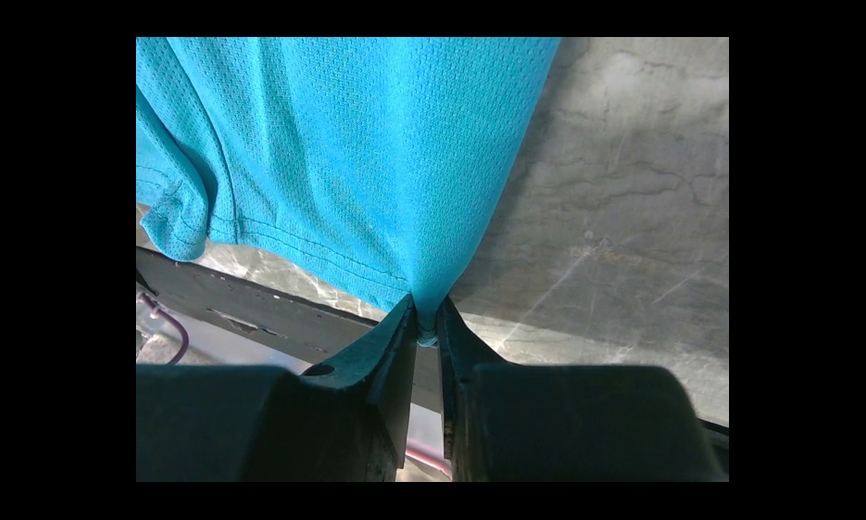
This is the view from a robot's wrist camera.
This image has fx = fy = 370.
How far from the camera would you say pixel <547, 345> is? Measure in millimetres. I'd estimate 143 millimeters.
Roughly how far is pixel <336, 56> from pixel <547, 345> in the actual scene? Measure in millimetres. Around 121 millimeters, point to point.
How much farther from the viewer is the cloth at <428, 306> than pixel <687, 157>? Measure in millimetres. Just about 60 millimeters.
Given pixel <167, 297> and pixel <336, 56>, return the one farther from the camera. Pixel <167, 297> is further away.
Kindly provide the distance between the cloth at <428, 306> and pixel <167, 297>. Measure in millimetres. ~363 millimeters
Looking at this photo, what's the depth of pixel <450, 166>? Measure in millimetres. 81 millimeters.
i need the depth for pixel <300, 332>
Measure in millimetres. About 271 millimeters.
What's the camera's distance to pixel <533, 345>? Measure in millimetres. Looks like 148 millimeters.
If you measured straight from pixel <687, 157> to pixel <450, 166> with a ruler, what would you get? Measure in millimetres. Around 46 millimeters, point to point.
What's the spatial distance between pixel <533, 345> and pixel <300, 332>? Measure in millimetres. roughly 188 millimeters
